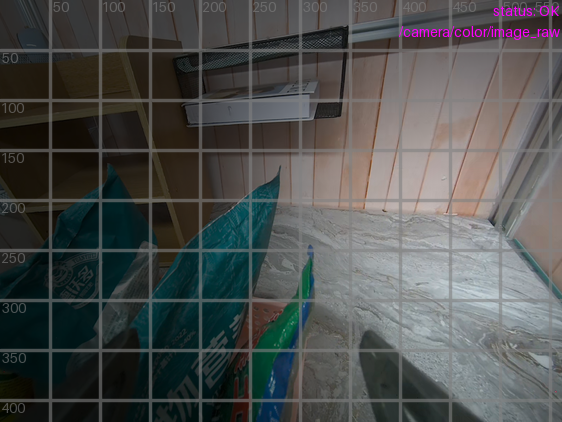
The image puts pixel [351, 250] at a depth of 53.5 centimeters.
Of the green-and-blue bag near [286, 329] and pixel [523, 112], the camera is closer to the green-and-blue bag near [286, 329].
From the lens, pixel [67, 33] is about 58.2 centimeters away.
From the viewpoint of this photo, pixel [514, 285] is 46.0 centimeters away.
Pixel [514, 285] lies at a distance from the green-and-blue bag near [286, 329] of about 50.0 centimeters.
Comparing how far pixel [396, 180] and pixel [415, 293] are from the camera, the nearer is pixel [415, 293].
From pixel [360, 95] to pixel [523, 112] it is 29.5 centimeters.
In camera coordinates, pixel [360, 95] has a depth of 55.2 centimeters.
